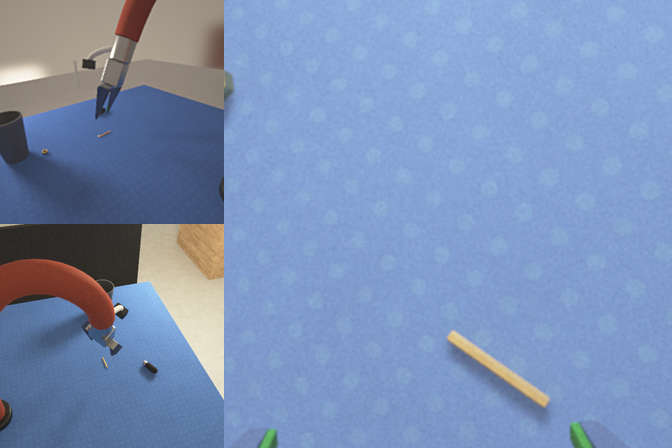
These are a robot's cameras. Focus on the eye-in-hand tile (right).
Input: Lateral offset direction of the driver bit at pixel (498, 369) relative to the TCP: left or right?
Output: Right, as far as I can tell.
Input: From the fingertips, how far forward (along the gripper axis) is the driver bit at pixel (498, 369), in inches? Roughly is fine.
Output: About 2 in.
